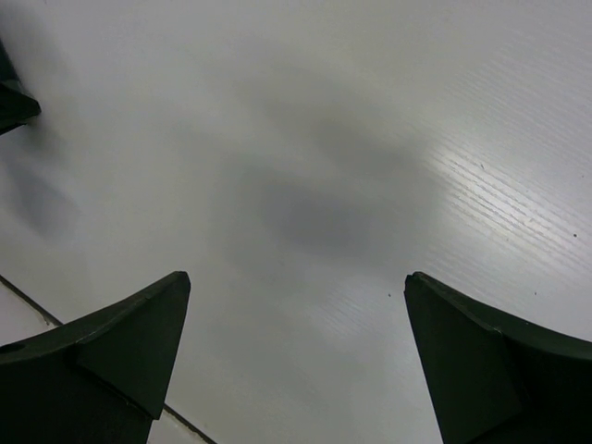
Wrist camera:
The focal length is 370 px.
Operator: Let me know the depth of the spot at pixel (426, 50).
Robot: Approximately 24.8 centimetres.
Operator: I'd like the distance from the camera to the spot at pixel (410, 254).
Robot: The camera is 27.4 centimetres from the spot at pixel (410, 254).
Operator: Find the real distance, not the image one, between the spot at pixel (163, 37) and the spot at pixel (410, 254).
Robot: That's roughly 26.6 centimetres.
Operator: How far is it from the spot at pixel (426, 50) over to the spot at pixel (22, 94)?
Robot: 34.9 centimetres or so.
Operator: Which is at less depth: the spot at pixel (547, 123) or the spot at pixel (22, 94)?
Robot: Closer: the spot at pixel (547, 123)
Operator: Is the separation between the spot at pixel (319, 221) and the camera under 15 centimetres? Reply YES or NO.
Robot: NO
Operator: Say the depth of the spot at pixel (311, 109).
Robot: The spot at pixel (311, 109) sits about 27.6 centimetres away.
Operator: Please report the distance between the lens and the spot at pixel (163, 37).
Robot: It's 29.8 centimetres away.
